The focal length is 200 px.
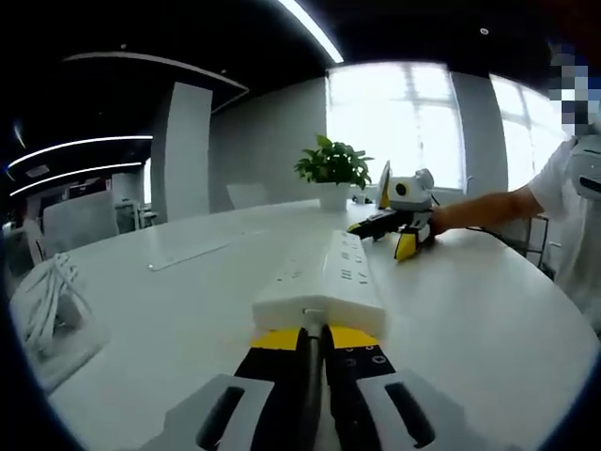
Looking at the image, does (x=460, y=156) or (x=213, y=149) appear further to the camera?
(x=213, y=149)

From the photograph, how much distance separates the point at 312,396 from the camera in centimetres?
7.2

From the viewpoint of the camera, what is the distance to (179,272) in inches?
9.10

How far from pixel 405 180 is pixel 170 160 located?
8.716ft

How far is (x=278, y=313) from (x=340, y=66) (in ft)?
10.126

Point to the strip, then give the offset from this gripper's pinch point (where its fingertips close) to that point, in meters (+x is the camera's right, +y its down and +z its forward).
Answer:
(327, 285), offset (0.014, -0.019, 0.000)

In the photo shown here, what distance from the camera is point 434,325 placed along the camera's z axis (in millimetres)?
123

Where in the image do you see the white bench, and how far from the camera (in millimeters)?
[470, 310], 129 millimeters

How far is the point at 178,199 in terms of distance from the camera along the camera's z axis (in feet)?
7.087

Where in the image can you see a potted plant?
(331, 171)

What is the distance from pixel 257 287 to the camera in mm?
204

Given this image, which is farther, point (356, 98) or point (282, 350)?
point (356, 98)

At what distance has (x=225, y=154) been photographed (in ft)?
10.386

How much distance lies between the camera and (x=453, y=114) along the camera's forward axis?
162.6 centimetres

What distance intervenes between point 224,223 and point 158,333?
0.552m

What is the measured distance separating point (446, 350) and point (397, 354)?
0.122 feet

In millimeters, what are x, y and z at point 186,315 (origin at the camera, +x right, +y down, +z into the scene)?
(-109, 71, 143)

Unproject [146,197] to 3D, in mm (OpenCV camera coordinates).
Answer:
(-3743, -871, 3416)

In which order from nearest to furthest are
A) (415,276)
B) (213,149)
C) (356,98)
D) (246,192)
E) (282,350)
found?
(282,350) < (415,276) < (246,192) < (356,98) < (213,149)

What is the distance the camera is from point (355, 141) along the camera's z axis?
7.530 feet
